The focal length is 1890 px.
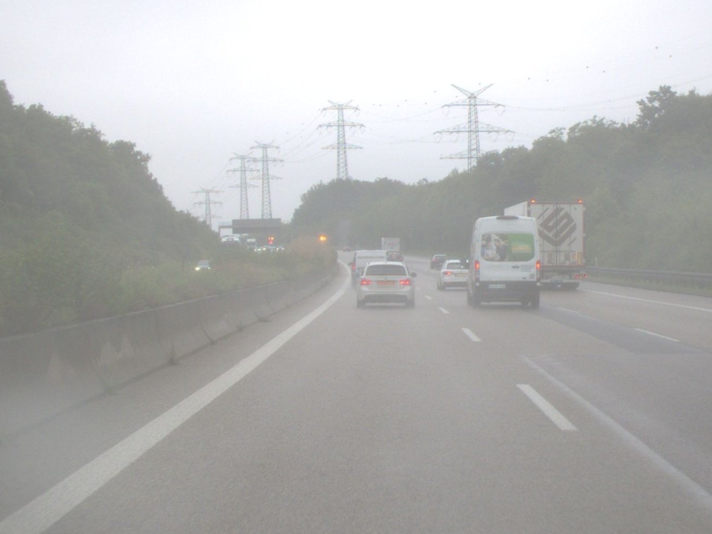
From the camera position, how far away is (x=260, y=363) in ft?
88.7

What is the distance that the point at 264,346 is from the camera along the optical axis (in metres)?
31.8

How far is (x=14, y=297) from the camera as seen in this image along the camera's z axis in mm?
17540

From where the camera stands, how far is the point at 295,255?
206 feet

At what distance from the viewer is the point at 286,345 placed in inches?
1285

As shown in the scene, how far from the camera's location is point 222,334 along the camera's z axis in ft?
107

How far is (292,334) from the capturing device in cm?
3676

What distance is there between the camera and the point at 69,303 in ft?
60.6
